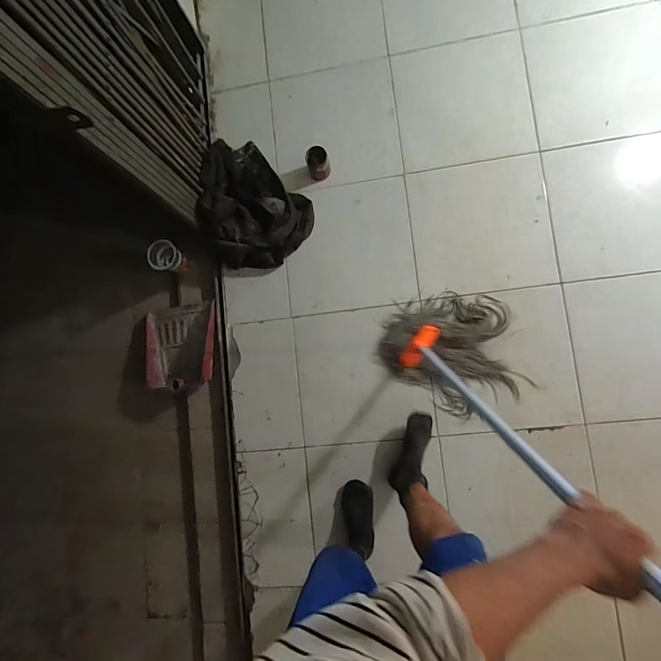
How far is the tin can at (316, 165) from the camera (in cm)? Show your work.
Endpoints: (312, 146), (323, 180)
Actual size: about 11.1 cm
Apparent size = sqrt((323 - 312)^2 + (180 - 146)^2) = 36 px
Focal length: about 380 px
Distance = focal length * actual size / apparent size = 380 * 11.1 / 36 = 117.2 cm
